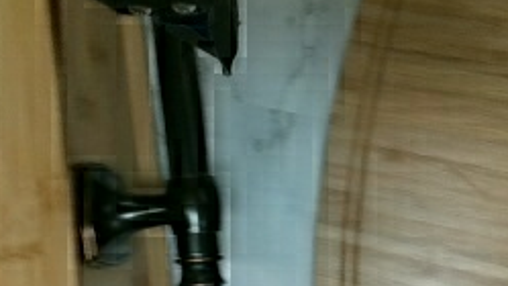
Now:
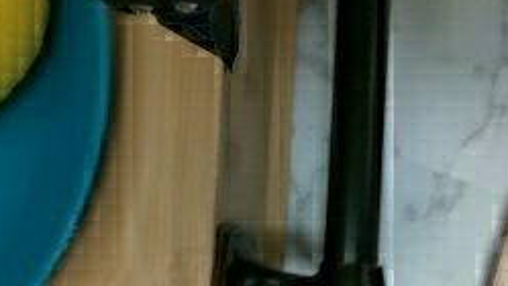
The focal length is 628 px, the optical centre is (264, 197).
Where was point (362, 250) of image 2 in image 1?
[194, 166]
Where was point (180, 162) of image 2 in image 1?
[31, 114]
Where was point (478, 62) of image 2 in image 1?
[288, 16]
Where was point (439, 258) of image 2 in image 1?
[283, 178]
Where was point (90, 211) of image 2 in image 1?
out of view
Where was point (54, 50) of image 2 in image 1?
out of view
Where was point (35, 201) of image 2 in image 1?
out of view
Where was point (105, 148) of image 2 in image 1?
out of view
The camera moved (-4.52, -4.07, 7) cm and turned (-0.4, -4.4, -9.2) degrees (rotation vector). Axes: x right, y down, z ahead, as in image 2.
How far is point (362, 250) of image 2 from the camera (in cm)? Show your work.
Same point in image 1: (194, 166)
Lens distortion: small
With the camera's turn undone = (194, 166) rotated by (0.4, 4.4, 9.2) degrees = (248, 155)
Parallax in x = 248 - 362 = -114 px
Pixels from centre = 248 - 264 = -16 px
Depth = (focal length × move right - pixels from centre × move ahead) / parallax = (628 × (-4.52) - (-16) × 7) / (-114) = (-2838.56 - (-112)) / (-114) = -2726.56 / (-114) = 23.9 cm
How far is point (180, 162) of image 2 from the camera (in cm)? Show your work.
Same point in image 1: (31, 114)
Lens distortion: small
With the camera's turn undone = (31, 114) rotated by (0.4, 4.4, 9.2) degrees = (100, 80)
Parallax in y = 80 - 162 = -82 px
Pixels from centre = 80 - 197 = -117 px
Depth = (focal length × move down - pixels from centre × move ahead) / parallax = (628 × (-4.07) - (-117) × 7) / (-82) = (-2555.96 - (-819)) / (-82) = -1736.96 / (-82) = 21.2 cm
